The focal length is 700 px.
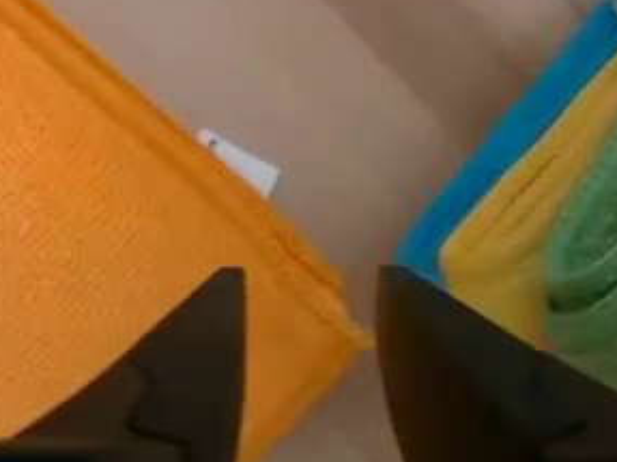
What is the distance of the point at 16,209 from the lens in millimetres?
146

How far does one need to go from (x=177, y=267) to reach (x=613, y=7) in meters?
0.12

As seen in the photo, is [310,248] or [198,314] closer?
[198,314]

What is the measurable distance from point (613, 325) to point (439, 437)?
0.04m

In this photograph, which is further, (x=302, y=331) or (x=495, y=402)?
(x=302, y=331)

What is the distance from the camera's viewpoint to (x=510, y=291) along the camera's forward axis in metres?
0.13

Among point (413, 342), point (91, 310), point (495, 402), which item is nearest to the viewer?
point (495, 402)

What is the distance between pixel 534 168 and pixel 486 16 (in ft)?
0.17

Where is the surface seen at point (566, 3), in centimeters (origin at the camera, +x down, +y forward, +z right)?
(-5.7, 17.6, 6.5)

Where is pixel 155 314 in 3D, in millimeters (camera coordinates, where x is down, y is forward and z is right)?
(18, 152, -34)

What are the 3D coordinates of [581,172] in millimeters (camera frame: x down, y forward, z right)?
(-11, 130, 49)

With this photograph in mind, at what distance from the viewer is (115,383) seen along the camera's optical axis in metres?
0.07

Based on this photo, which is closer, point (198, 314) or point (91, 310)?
point (198, 314)

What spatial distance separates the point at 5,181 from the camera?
145mm

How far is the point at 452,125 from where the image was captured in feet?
0.55

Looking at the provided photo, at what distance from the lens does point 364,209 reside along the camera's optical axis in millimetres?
163

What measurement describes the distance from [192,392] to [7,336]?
0.10 m

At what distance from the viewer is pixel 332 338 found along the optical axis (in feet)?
0.53

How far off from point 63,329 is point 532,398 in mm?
109

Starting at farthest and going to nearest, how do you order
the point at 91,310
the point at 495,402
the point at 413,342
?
the point at 91,310
the point at 413,342
the point at 495,402

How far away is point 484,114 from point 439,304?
0.09 meters

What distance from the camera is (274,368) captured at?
15.7 centimetres

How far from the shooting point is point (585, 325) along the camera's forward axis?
0.348 feet
